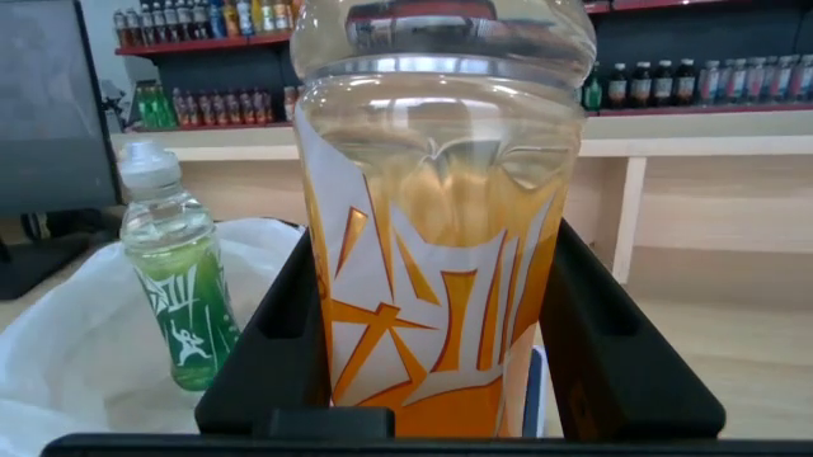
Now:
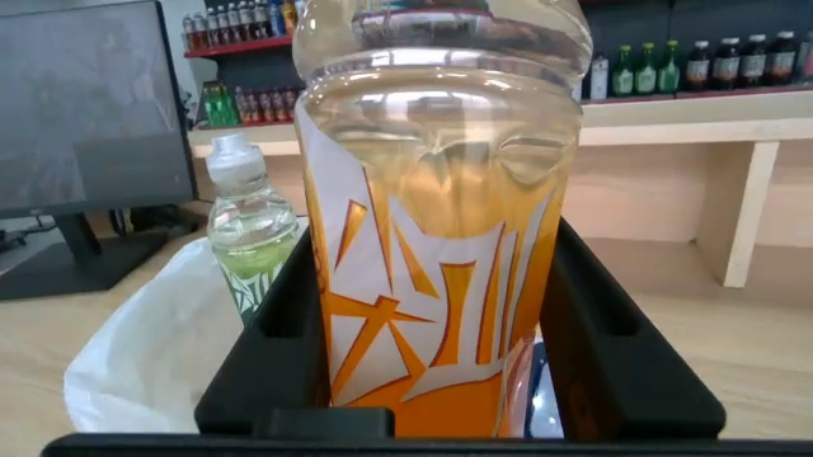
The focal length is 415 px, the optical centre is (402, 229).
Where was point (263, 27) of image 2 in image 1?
[203, 27]
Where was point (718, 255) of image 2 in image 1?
[608, 256]
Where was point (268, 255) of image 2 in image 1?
[183, 257]
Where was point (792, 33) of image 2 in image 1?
[692, 61]
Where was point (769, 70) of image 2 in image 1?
[675, 92]
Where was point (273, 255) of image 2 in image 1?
[188, 257]
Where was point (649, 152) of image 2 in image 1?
hidden
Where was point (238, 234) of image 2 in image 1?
[151, 237]
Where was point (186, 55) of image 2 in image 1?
[117, 52]
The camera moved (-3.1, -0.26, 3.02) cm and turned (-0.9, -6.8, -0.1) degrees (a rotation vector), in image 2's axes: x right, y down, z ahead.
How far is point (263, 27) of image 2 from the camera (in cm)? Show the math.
Same point in image 1: (203, 27)
Lens distortion: small
Corrected for the turn = (203, 27) rotated by (0.9, 6.8, 0.1) degrees = (260, 28)
Disparity in x = 260 − 263 = -3 px, too small to triangulate
Estimated depth ≈ 192.5 cm
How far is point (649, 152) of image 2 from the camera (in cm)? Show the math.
Same point in image 1: hidden, so can't triangulate
Estimated depth ≈ 50.0 cm
